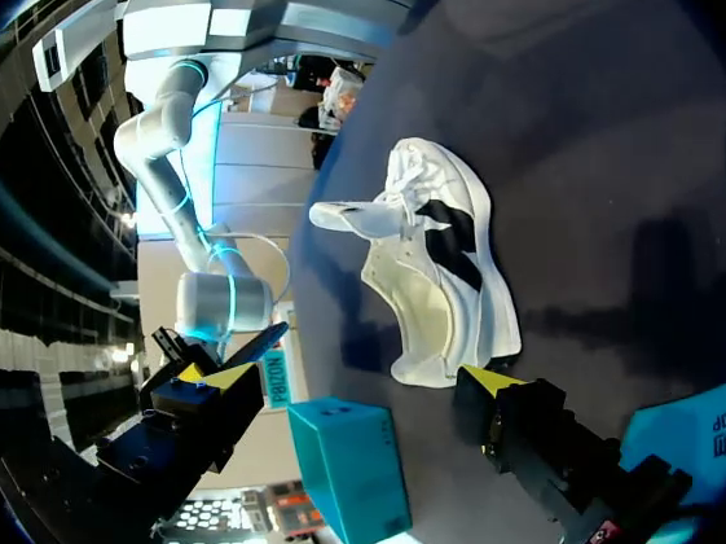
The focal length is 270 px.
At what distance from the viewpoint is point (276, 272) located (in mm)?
2283

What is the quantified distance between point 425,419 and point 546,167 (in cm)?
37.1

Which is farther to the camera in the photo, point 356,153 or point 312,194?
point 312,194

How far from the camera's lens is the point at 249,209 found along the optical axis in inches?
87.83

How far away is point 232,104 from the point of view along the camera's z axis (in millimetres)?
2553

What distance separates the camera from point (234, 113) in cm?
250.5

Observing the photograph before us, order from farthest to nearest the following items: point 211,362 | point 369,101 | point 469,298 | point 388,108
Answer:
point 369,101, point 388,108, point 211,362, point 469,298

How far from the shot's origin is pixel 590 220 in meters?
0.165

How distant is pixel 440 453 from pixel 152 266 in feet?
7.792

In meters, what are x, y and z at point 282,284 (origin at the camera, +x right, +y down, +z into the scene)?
(-0.694, 0.109, 2.301)

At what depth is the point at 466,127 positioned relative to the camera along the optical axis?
0.909ft

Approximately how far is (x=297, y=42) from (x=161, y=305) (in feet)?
6.973

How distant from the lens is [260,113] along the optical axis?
264.1 cm

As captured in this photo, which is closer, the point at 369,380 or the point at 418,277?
the point at 418,277

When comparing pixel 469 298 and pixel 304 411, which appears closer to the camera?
pixel 469 298

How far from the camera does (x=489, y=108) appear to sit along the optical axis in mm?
241

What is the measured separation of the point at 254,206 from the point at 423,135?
2.217 metres

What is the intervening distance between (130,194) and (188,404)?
6937mm

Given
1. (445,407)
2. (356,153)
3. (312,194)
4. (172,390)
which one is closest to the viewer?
(172,390)

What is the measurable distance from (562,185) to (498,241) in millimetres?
92

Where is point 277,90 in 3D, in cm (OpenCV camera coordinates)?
(-96.8, -206.9, 250.9)

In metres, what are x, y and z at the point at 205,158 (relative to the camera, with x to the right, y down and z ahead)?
(-1.170, -0.835, 1.660)

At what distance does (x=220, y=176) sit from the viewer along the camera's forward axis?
87.59 inches
